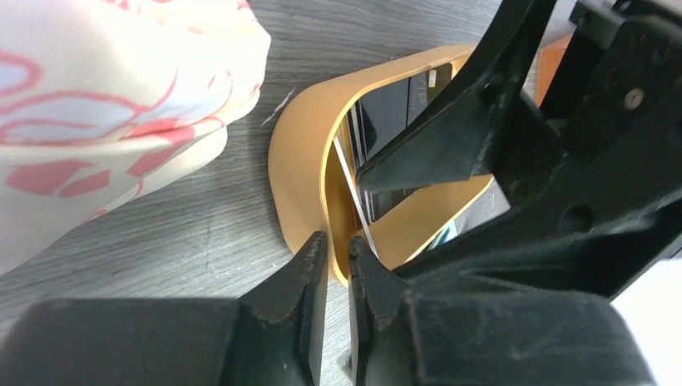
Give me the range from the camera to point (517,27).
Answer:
14.2 cm
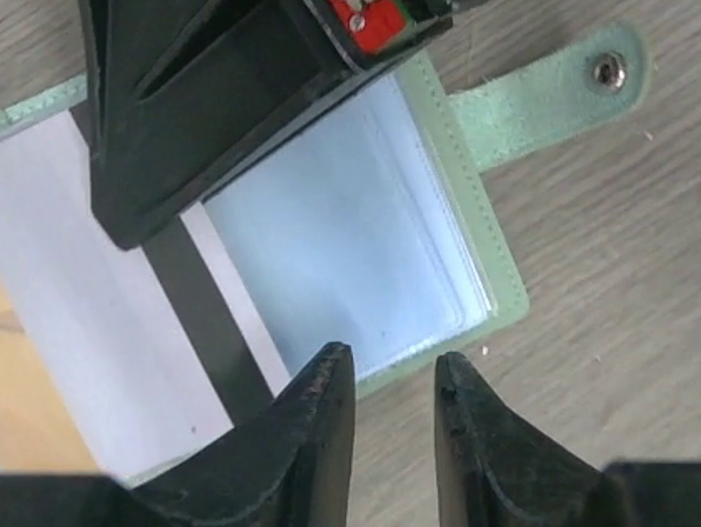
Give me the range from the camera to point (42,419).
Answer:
17.9 cm
